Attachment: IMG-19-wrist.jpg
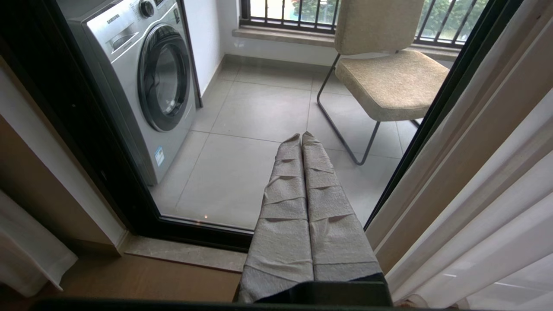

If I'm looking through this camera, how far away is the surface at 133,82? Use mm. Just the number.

886

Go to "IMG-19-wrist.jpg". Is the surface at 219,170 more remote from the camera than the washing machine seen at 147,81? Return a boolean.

true

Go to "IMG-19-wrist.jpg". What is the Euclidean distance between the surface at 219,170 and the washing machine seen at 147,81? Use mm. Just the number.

498

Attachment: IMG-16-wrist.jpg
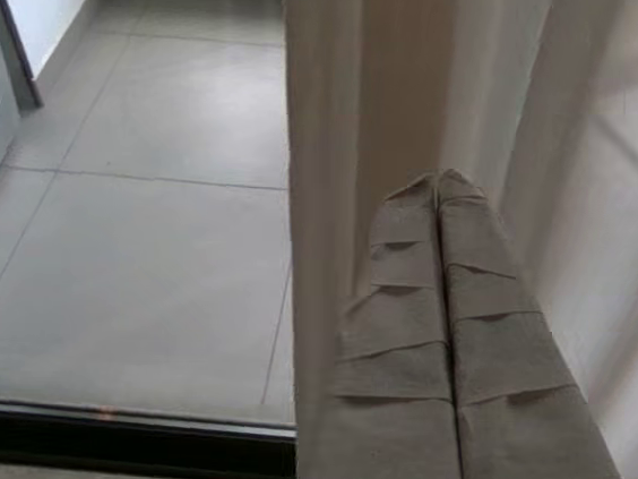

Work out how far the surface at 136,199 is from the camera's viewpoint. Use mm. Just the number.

1420

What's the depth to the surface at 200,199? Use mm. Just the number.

1418

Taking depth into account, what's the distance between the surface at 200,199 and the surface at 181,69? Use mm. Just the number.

384

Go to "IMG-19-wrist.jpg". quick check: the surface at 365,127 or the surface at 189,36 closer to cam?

surface at 189,36

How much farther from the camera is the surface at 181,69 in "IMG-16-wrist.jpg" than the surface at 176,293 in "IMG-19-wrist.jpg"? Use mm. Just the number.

684

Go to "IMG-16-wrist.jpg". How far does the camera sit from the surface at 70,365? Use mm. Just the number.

1210

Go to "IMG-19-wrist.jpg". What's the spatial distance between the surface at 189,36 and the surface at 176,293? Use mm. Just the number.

1047

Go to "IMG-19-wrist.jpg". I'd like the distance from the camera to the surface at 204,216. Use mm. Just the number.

1148

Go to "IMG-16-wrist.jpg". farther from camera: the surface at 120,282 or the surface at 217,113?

surface at 217,113

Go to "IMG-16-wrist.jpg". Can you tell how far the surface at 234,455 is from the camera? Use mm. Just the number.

1057

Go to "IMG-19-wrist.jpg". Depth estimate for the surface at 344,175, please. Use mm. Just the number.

1296

